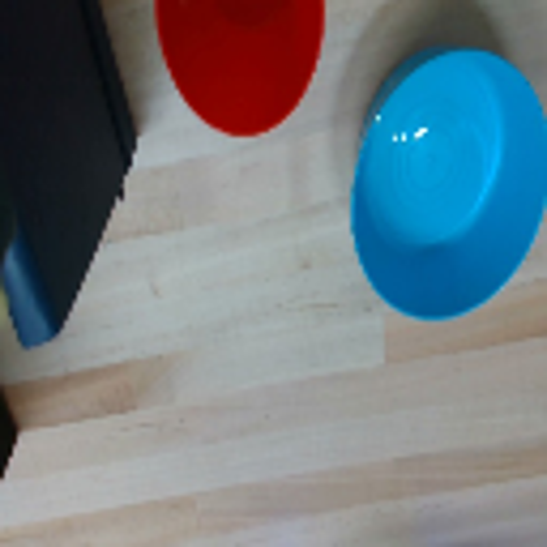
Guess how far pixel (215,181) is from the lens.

approximately 13.2 inches

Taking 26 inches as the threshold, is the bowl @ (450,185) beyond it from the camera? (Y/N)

N

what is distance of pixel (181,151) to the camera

approximately 12.9 inches

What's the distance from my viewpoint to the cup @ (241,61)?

approximately 10.1 inches

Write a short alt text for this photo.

Two colourful round containers sit on a pale tabletop, with a dark object at the left edge.

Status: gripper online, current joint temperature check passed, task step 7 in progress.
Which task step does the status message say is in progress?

Task step 7 is in progress.

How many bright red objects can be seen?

There is one bright red object.

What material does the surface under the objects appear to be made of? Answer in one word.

Wood

